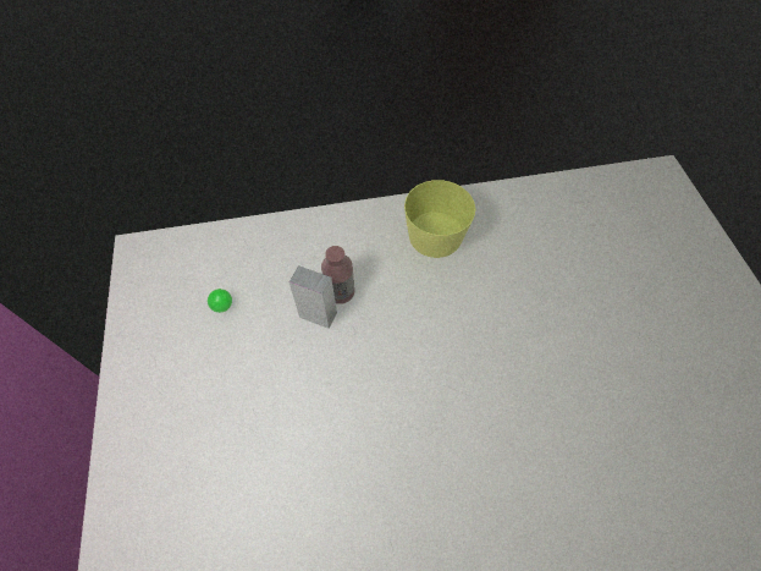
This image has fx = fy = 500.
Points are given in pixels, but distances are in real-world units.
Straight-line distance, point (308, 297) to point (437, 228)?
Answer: 0.30 meters
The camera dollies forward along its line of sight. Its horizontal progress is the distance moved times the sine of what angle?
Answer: 31°
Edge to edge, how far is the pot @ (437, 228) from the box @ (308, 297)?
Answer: 0.18 meters
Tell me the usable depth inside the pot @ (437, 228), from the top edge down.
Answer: 0.07 meters
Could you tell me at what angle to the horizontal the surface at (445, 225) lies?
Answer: 0°
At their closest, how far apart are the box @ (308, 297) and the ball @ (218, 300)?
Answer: 0.11 meters
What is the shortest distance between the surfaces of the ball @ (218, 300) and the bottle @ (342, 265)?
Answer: 0.15 meters
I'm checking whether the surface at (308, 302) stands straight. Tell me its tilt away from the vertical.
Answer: 0°
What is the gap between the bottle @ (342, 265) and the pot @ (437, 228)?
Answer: 0.12 meters
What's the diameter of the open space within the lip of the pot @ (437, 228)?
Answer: 0.12 meters
